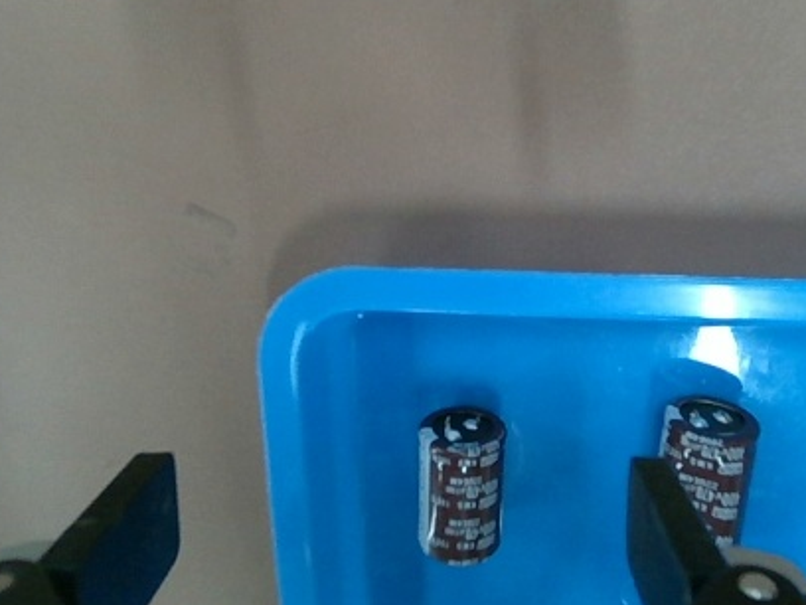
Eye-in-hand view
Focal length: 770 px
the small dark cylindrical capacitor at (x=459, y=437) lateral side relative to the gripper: right
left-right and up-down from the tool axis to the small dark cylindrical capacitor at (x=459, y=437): 1 centimetre right, 2 centimetres down
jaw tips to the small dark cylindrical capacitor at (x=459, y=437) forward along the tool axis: 9 centimetres
